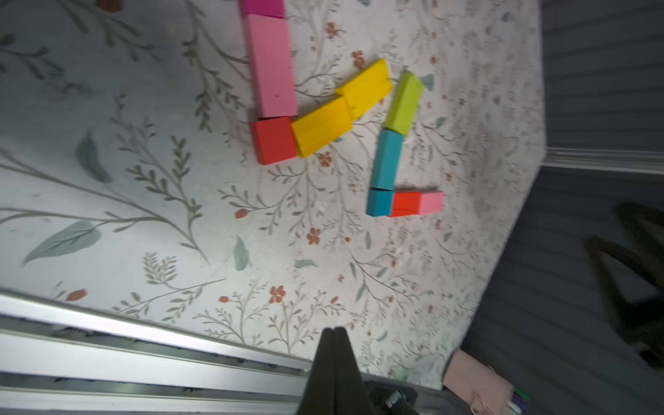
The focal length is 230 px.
As far as I can tell, the yellow block at pixel (370, 87) is 22.3 cm from the camera.
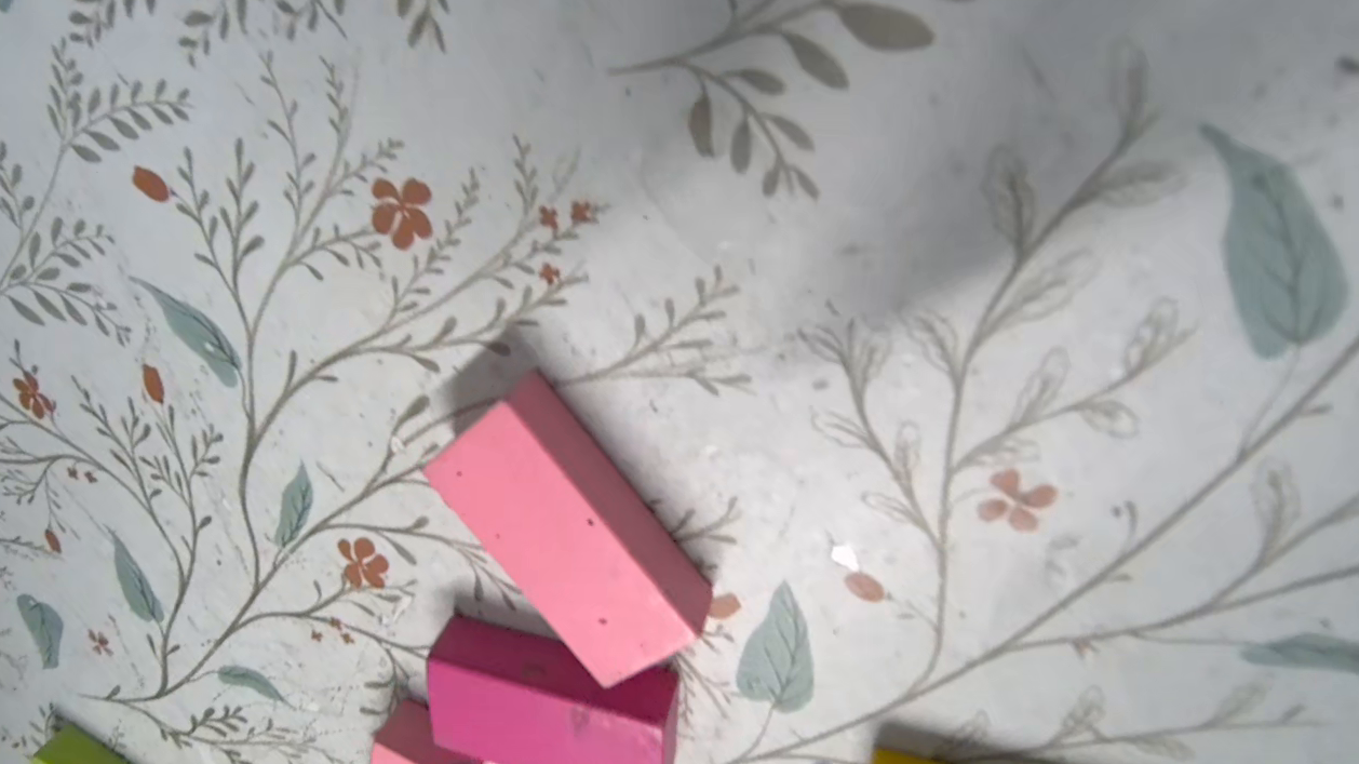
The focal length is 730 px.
As far as I can tell, the small pale-pink matte block at pixel (407, 759) is 19.4 cm from the camera.
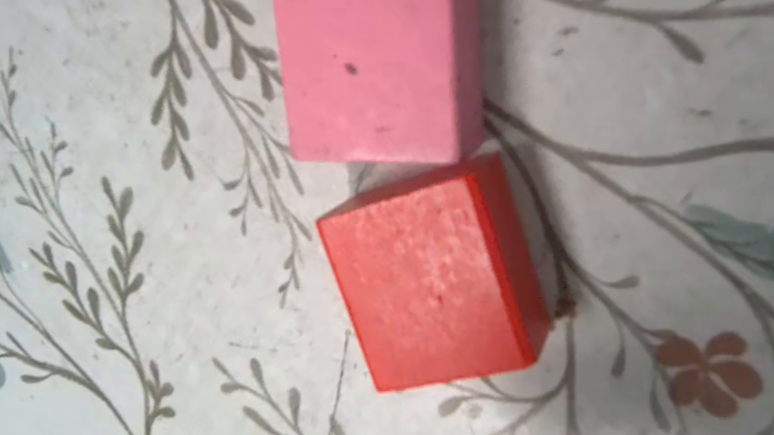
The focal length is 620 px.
As far as I can tell, the red block at pixel (431, 261) is 9.6 cm from the camera.
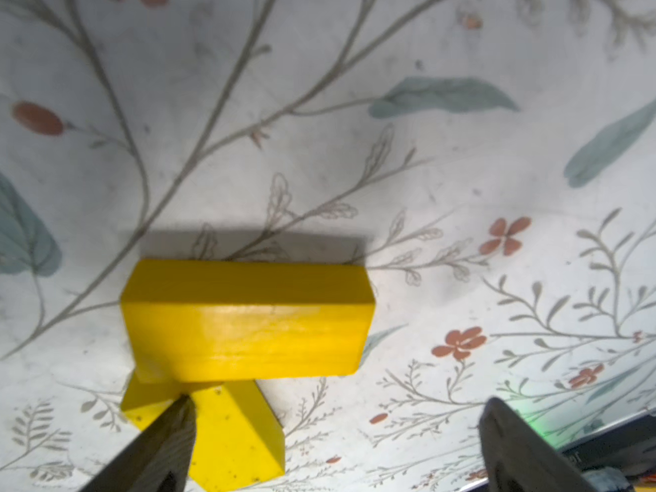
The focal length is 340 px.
As far as I can tell, the yellow block at pixel (218, 320) is 8.1 cm from the camera.
